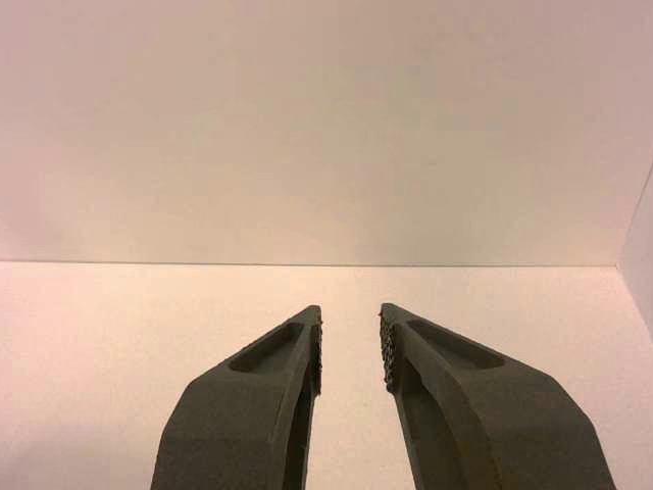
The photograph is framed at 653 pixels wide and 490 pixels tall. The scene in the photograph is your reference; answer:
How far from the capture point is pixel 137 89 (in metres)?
0.507

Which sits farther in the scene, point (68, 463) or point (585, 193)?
point (585, 193)

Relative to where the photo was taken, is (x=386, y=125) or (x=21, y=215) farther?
(x=21, y=215)

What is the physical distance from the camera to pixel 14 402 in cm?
52.6

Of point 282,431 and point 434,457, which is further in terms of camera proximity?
point 434,457

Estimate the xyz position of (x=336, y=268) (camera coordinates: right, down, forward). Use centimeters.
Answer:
(1.4, 3.5, 63.3)

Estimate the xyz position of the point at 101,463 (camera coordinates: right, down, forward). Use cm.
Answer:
(-23.8, 23.2, 45.9)

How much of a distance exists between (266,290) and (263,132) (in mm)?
221

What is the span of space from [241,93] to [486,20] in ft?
0.875

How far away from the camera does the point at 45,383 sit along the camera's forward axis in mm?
542

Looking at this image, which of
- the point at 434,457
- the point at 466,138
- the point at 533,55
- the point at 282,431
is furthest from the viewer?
the point at 466,138

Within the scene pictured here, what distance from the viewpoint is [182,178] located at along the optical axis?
22.99 inches

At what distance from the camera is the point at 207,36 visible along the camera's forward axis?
0.456 meters

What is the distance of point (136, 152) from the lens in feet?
1.856

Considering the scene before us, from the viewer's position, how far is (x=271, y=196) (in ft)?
1.910

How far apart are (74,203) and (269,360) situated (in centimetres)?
65.9

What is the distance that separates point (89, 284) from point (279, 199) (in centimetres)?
33.5

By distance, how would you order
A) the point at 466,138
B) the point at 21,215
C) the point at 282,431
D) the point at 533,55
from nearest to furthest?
the point at 282,431 → the point at 533,55 → the point at 466,138 → the point at 21,215

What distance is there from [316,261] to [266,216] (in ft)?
0.335

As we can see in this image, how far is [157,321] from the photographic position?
0.593 m

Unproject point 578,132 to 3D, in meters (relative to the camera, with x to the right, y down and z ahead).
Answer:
(0.278, -0.125, 0.473)

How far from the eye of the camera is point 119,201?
626 mm

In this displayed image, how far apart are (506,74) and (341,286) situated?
0.330 metres
